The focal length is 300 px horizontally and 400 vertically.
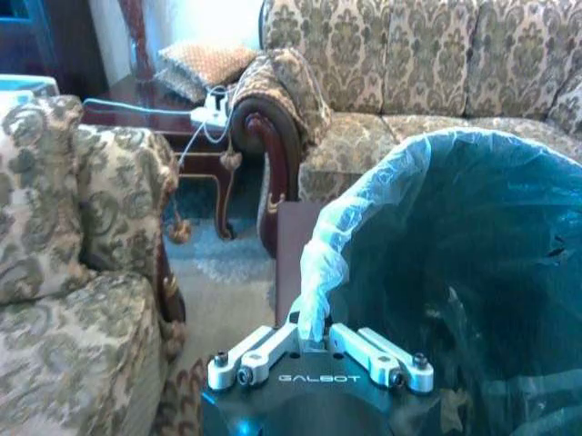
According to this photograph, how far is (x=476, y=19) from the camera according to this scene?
1720mm

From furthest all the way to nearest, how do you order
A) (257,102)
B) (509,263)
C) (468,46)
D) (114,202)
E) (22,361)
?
1. (468,46)
2. (257,102)
3. (114,202)
4. (22,361)
5. (509,263)

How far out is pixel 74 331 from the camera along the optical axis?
0.687 m

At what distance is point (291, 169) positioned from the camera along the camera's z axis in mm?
1385

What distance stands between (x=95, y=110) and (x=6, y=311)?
3.501ft

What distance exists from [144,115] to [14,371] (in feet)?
3.571

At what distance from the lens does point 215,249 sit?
5.266 ft

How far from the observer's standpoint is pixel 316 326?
0.513 feet

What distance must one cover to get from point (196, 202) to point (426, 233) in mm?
1505

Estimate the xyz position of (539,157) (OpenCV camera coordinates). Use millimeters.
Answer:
(165, -33, 198)

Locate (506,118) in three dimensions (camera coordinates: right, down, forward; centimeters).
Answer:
(131.2, -48.5, 181.2)

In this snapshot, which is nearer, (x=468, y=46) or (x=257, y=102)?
(x=257, y=102)

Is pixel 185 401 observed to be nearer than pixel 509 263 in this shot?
No

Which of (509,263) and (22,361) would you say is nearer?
(509,263)

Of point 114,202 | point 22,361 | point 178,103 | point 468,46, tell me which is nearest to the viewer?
point 22,361

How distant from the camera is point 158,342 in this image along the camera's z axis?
0.957 m

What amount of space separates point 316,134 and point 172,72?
0.887 meters

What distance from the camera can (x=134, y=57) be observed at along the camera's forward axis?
5.980 ft

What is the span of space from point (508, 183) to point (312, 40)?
167.8 centimetres

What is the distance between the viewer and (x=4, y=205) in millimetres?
712

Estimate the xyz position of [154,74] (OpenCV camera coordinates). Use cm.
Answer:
(-89.3, -71.0, 186.4)

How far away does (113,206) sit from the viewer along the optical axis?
83.6cm

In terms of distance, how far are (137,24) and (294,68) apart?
1.086m
